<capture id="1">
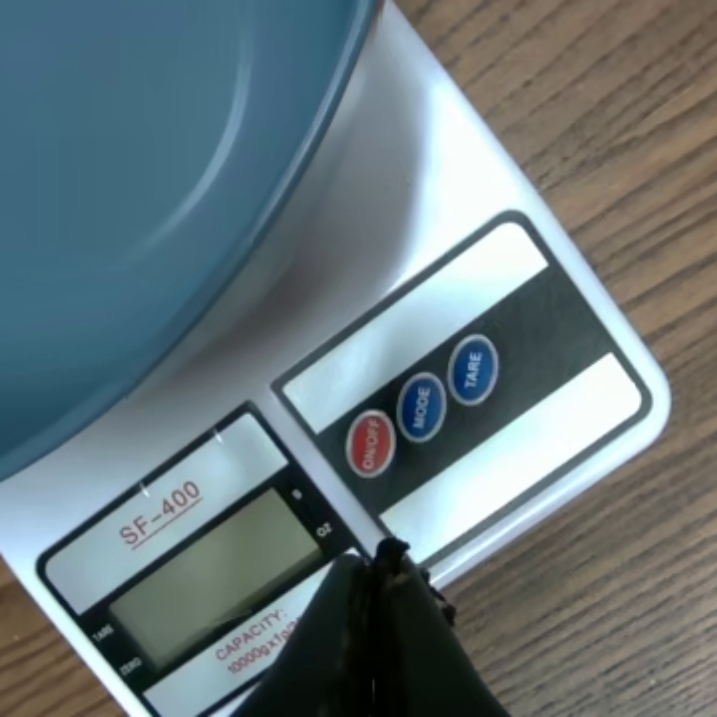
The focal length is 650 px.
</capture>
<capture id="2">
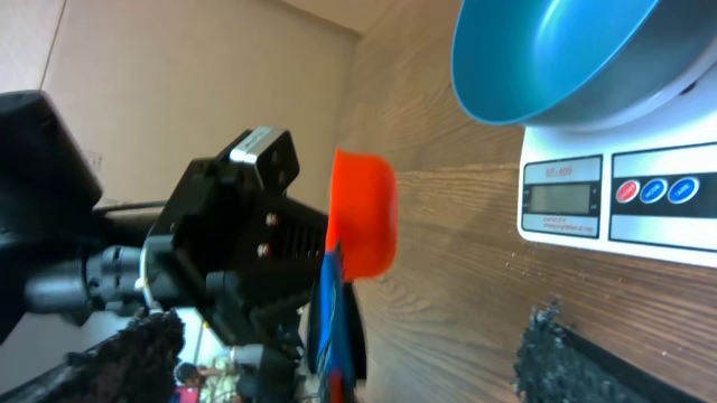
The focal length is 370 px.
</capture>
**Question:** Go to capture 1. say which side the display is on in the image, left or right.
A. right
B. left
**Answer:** B.

